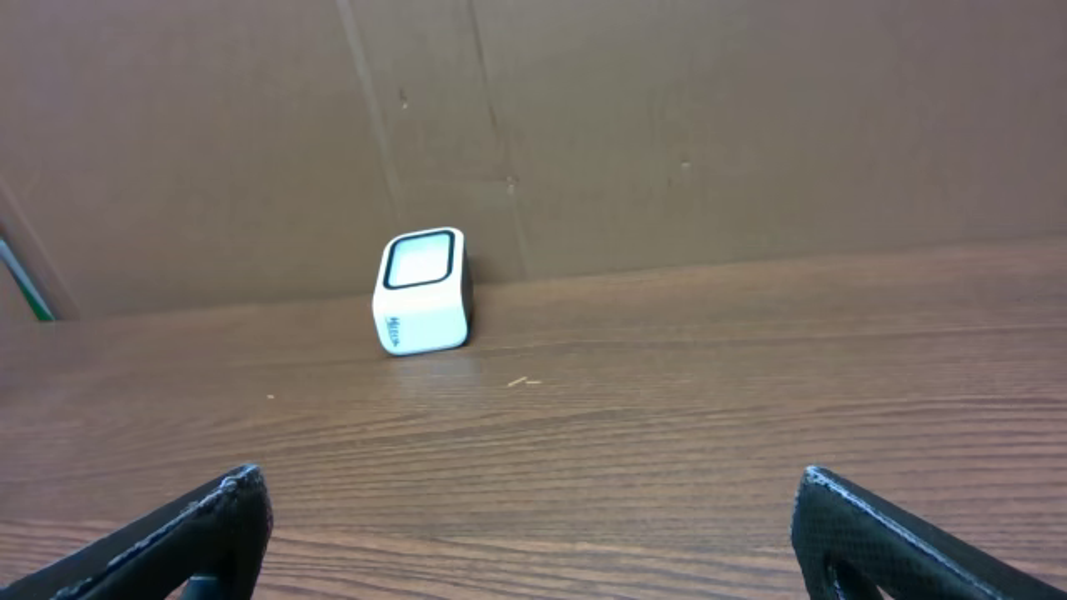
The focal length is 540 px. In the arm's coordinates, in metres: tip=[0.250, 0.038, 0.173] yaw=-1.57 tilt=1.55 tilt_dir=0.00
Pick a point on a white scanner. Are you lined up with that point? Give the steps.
White scanner: at (422, 292)
Going straight down, the gripper lands: below the image
Offset right in the image ≈ -0.130 m
Offset up in the image ≈ 0.401 m
Image right, in the arm's axes = (cos(yaw), sin(yaw)) = (cos(-1.57), sin(-1.57)) = (0.001, -1.000)
Image up, in the arm's axes = (-sin(yaw), cos(yaw)) = (1.000, 0.001)
Move = offset right * image right + offset up * image up = -0.130 * (0.001, -1.000) + 0.401 * (1.000, 0.001) = (0.401, 0.130) m
Goal = tip + move = (0.250, 0.038) + (0.401, 0.130) = (0.651, 0.168) m
Distance to move = sqrt(0.401^2 + 0.130^2) = 0.422 m
Lined up (within 0.02 m)? 0.422 >= 0.02, so no
